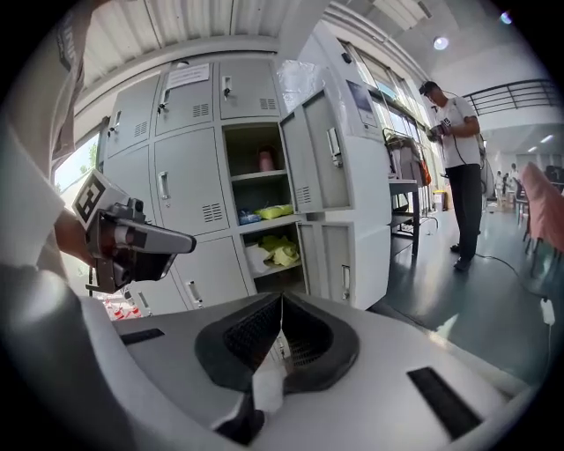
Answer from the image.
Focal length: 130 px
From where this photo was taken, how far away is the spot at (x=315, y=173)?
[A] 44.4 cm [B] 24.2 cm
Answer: [A] 44.4 cm
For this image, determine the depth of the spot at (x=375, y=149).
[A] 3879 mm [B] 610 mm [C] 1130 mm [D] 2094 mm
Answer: [B] 610 mm
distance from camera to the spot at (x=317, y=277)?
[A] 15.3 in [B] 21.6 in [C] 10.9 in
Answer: [B] 21.6 in
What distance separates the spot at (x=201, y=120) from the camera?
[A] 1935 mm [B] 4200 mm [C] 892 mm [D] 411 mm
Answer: [D] 411 mm
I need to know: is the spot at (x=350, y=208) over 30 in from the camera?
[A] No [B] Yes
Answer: [A] No
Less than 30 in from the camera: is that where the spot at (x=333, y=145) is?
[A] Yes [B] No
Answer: [A] Yes
